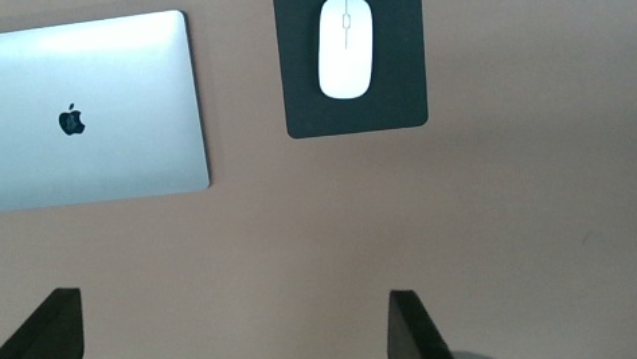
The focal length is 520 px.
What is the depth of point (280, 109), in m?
0.612
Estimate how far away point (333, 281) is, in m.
0.653
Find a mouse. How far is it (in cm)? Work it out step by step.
Location: (346, 14)
Edges: (319, 46), (371, 48)
Size in pixels = √((371 − 319)² + (48 − 46)²) = 52 px
Physical size ≈ 5.7 cm
Distance = focal length × physical size / size in pixels = 520 × 5.7 / 52 = 57.0 cm
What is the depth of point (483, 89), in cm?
60.0
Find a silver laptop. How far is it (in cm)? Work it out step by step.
Location: (79, 113)
Edges: (56, 27), (80, 201)
Size in pixels = √((80 − 56)² + (201 − 27)²) = 176 px
Physical size ≈ 21.0 cm
Distance = focal length × physical size / size in pixels = 520 × 21.0 / 176 = 62.0 cm
